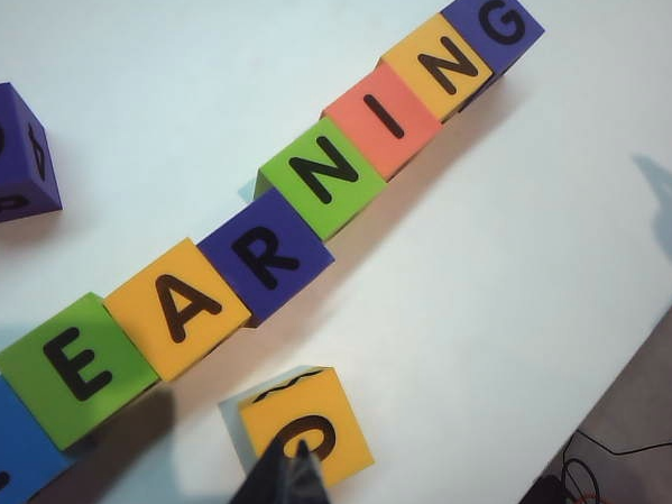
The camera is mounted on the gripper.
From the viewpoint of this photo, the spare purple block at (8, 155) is 24.2 cm away.
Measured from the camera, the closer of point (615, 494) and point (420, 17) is point (420, 17).
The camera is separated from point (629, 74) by 38.8 cm.
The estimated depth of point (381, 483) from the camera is 29.4 cm.
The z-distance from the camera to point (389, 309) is 31.5 cm.
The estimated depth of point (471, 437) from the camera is 30.9 cm.
